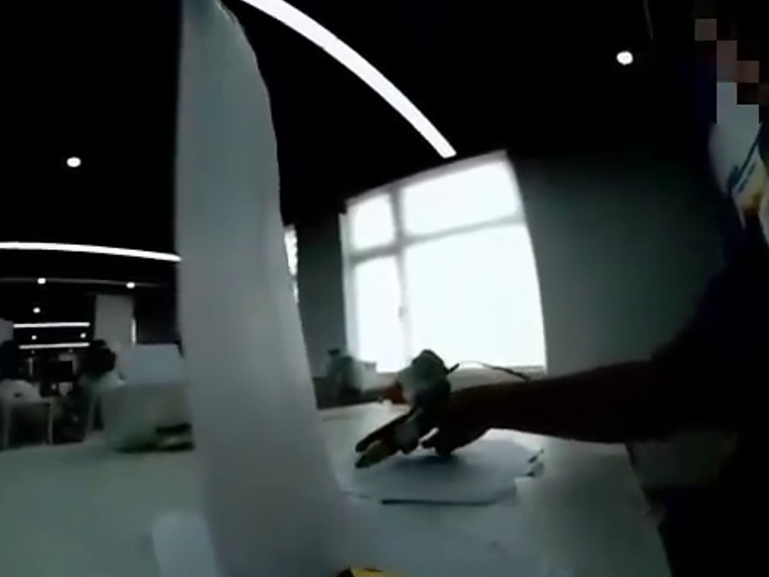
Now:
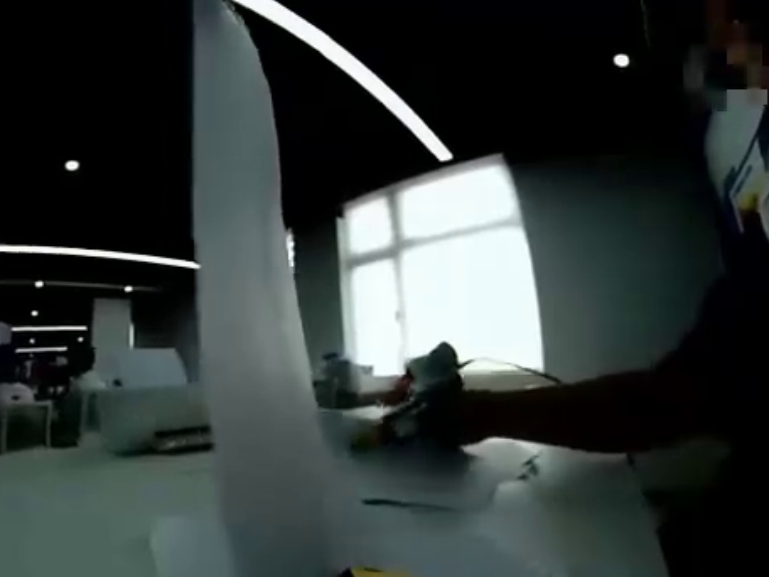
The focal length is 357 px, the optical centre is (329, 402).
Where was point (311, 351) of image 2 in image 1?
[311, 348]
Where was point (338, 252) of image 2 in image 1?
[341, 248]
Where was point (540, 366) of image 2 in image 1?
[543, 362]
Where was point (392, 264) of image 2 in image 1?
[395, 260]
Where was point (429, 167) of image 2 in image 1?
[432, 164]
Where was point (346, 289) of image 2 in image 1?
[349, 285]
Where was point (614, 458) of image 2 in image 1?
[615, 452]
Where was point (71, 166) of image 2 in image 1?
[72, 162]
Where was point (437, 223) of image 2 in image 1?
[440, 220]
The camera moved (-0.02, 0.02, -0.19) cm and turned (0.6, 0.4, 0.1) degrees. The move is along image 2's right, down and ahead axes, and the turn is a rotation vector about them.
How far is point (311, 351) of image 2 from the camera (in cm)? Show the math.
Match in image 1: (311, 348)
Lens distortion: small
Corrected for the turn = (311, 348) rotated by (-0.6, -0.4, -0.1) degrees = (308, 352)
Parallax in x = 308 - 311 = -3 px, too small to triangulate
Estimated depth ~ 354.0 cm
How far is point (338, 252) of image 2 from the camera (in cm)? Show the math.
Match in image 1: (341, 248)
Lens distortion: too large to triangulate
Estimated depth ~ 326.3 cm
